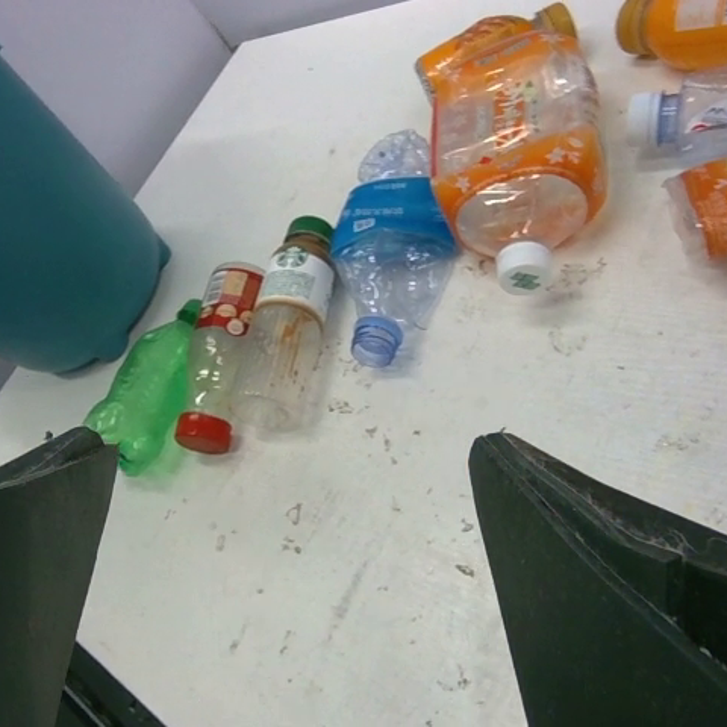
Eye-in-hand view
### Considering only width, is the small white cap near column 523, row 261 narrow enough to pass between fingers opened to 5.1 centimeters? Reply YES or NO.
YES.

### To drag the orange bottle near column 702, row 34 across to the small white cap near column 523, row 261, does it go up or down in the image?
Down.

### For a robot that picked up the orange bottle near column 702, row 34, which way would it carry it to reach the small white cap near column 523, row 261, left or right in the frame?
Left.

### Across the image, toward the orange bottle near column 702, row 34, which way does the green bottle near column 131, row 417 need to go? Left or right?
Right.

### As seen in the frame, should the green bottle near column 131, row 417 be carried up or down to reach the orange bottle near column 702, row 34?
Up.

